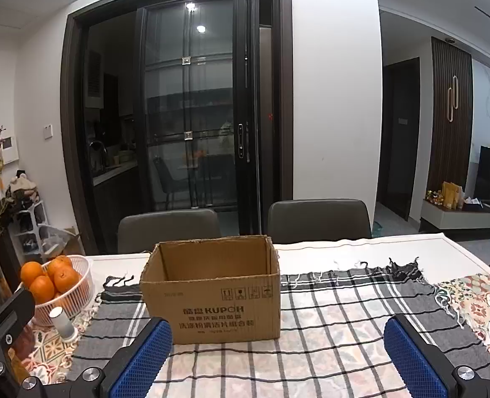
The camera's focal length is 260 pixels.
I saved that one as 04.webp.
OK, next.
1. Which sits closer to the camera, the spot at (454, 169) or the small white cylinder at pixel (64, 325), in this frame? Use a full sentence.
Looking at the spot at (454, 169) and the small white cylinder at pixel (64, 325), the camera sits closer to the small white cylinder at pixel (64, 325).
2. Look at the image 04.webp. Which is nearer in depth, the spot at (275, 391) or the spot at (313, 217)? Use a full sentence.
Between the spot at (275, 391) and the spot at (313, 217), the one that comes first in depth is the spot at (275, 391).
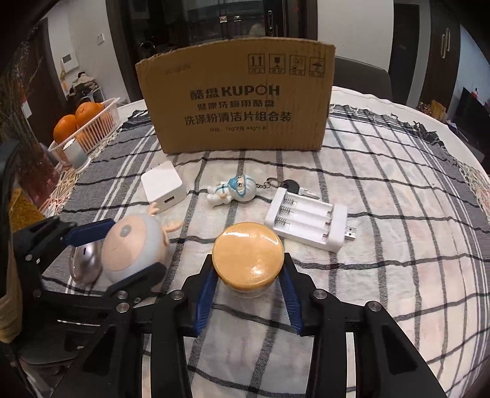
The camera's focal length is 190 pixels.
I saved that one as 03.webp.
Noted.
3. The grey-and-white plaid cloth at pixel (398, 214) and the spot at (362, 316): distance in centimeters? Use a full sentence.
The grey-and-white plaid cloth at pixel (398, 214) and the spot at (362, 316) sit about 17.6 centimeters from each other.
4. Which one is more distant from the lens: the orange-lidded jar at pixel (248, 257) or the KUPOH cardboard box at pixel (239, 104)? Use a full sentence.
Comparing the KUPOH cardboard box at pixel (239, 104) and the orange-lidded jar at pixel (248, 257), the more distant object is the KUPOH cardboard box.
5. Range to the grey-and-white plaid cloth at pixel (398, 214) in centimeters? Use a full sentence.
Seen from the camera, the grey-and-white plaid cloth at pixel (398, 214) lies at a depth of 17.4 centimeters.
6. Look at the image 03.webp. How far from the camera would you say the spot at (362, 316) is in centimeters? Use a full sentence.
Measured from the camera, the spot at (362, 316) is 6.3 centimeters away.
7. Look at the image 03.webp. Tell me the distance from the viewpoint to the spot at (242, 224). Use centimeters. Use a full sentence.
The camera is separated from the spot at (242, 224) by 11.2 centimeters.
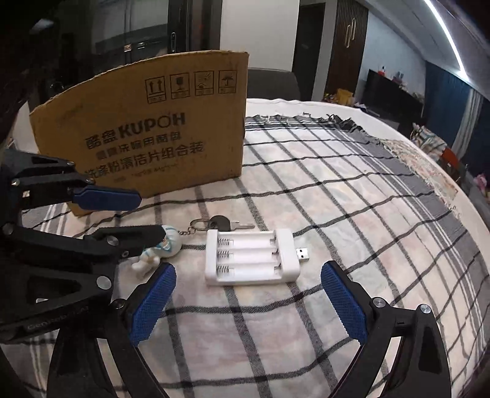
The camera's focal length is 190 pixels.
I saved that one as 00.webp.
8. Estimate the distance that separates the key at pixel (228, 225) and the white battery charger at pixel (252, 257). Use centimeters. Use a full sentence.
The segment joining the key at pixel (228, 225) and the white battery charger at pixel (252, 257) has a length of 4.2 centimeters.
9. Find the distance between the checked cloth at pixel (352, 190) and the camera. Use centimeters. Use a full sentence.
From where the picture was taken, the checked cloth at pixel (352, 190) is about 23.9 centimeters away.
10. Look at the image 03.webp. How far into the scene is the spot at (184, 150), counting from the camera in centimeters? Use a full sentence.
The spot at (184, 150) lies at roughly 25.5 centimeters from the camera.
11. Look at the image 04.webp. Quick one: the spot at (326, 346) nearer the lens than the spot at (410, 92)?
yes
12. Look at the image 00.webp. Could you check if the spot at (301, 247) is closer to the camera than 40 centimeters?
yes
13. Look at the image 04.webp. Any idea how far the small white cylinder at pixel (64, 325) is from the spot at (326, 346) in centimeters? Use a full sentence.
The estimated distance from the spot at (326, 346) to the small white cylinder at pixel (64, 325) is 55.6 centimeters.
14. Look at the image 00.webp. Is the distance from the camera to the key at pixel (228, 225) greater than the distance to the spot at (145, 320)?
yes
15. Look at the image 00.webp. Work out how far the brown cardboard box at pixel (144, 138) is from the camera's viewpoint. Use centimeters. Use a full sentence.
The distance between the lens and the brown cardboard box at pixel (144, 138) is 15.2 centimeters.
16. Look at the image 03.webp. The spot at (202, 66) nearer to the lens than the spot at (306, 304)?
no
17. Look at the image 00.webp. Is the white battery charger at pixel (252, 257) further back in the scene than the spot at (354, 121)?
no
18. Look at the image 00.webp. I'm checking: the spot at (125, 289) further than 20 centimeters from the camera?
no
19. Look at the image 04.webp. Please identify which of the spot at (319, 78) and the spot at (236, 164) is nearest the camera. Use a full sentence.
Of the spot at (319, 78) and the spot at (236, 164), the one in front from the camera's view is the spot at (319, 78).
